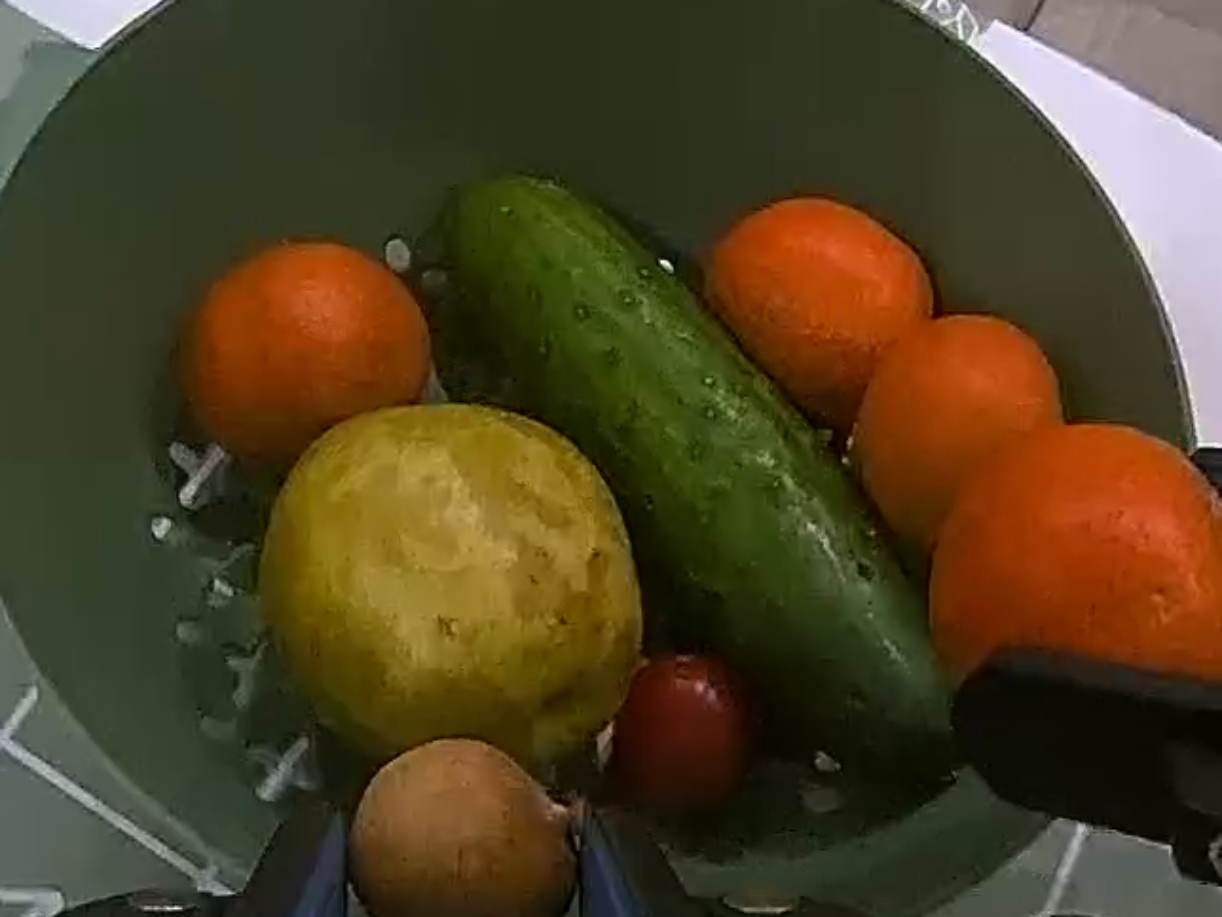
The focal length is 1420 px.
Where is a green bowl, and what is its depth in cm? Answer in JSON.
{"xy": [676, 67], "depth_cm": 27.3}
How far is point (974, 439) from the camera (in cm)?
22.2
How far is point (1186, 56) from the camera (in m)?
0.378
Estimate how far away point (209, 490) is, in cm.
27.7
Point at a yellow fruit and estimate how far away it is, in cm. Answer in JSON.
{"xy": [444, 564], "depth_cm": 21.1}
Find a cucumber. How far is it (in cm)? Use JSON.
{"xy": [771, 564], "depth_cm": 23.2}
